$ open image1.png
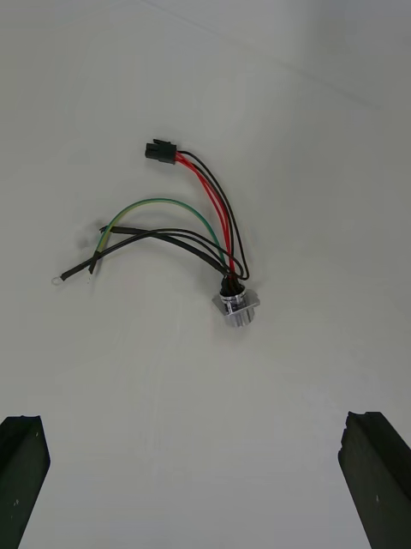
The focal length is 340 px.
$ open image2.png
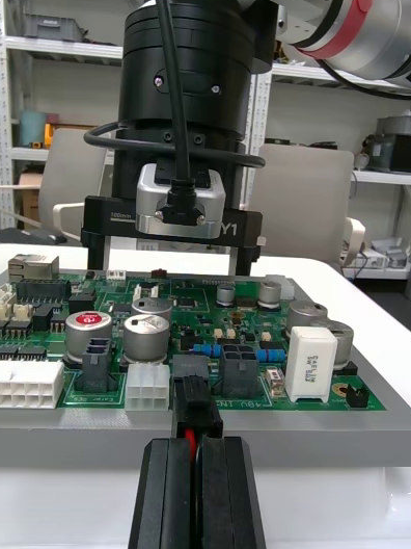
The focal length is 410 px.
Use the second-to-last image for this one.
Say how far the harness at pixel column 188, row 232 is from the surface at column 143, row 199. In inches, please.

Approximately 1.9 inches.

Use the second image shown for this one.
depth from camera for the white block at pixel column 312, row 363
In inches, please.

Approximately 5.7 inches.

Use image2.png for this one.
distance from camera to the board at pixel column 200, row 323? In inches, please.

Approximately 8.1 inches.

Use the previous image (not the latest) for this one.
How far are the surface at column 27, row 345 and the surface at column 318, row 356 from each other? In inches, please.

Approximately 10.0 inches.

